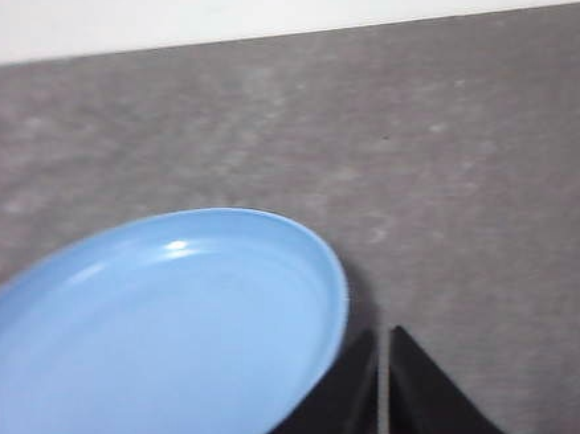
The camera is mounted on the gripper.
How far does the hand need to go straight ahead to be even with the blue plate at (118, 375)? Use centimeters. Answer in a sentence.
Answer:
Projected onto the approach axis, the distance from the fingertips to the blue plate comes to 13.3 cm.
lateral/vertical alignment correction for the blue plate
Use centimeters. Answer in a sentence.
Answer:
The end effector points straight at the blue plate after shifting 12.5 cm to the left and 10.7 cm down.
